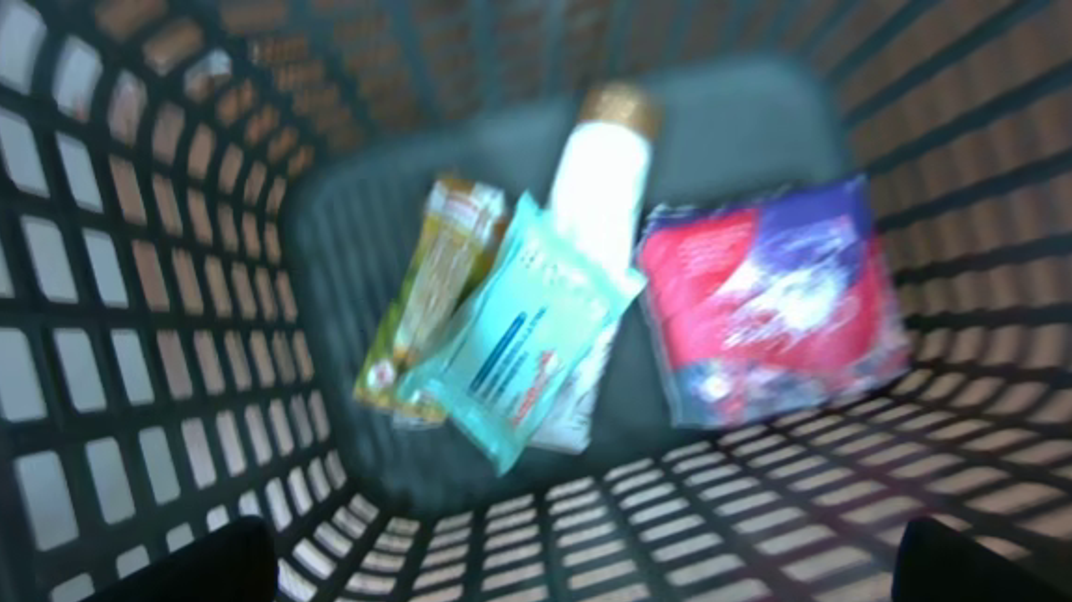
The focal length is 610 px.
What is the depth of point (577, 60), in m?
0.33
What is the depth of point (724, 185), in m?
0.39
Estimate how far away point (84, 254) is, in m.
0.20
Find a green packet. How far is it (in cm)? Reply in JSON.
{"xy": [517, 338], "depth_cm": 32.3}
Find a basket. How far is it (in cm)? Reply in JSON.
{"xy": [219, 138], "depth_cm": 27.7}
